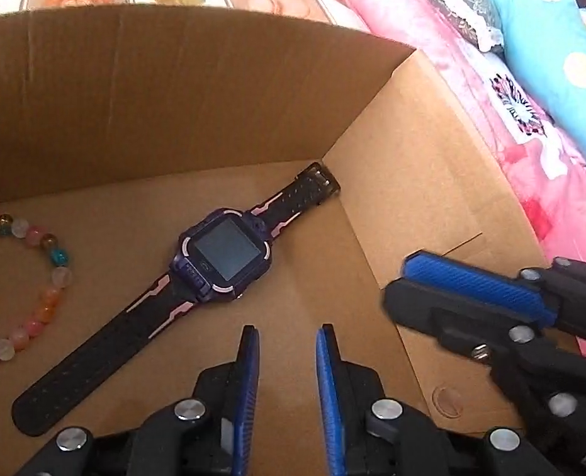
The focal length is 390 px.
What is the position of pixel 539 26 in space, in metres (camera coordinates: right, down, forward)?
(0.392, -0.337, 0.454)

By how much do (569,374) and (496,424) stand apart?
0.13 m

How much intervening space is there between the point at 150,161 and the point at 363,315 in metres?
0.15

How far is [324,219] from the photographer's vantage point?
0.25 metres

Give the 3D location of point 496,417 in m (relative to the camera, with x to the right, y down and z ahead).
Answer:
(0.116, 0.102, 0.181)

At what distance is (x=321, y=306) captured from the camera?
0.22 m

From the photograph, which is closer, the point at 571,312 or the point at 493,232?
the point at 571,312

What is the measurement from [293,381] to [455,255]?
109 mm

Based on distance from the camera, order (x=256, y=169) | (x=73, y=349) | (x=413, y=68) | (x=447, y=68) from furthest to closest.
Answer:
(x=447, y=68) → (x=256, y=169) → (x=413, y=68) → (x=73, y=349)

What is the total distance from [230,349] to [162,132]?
11.4 centimetres

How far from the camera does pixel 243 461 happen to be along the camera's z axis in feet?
0.23

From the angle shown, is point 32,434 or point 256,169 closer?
point 32,434

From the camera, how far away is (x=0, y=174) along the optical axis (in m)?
0.14

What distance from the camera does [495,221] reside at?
0.17 m

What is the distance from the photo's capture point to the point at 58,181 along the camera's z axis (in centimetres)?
17.1

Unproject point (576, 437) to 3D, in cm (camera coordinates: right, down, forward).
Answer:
(6.6, 4.6, 6.2)

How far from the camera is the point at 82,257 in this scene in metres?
0.17

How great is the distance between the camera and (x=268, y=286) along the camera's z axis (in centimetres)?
21.3

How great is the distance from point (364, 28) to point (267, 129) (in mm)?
237

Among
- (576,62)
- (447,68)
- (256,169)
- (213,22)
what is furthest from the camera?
(576,62)

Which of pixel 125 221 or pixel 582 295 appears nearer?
pixel 582 295

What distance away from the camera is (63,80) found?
4.81 inches

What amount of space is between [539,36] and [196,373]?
2.134 feet
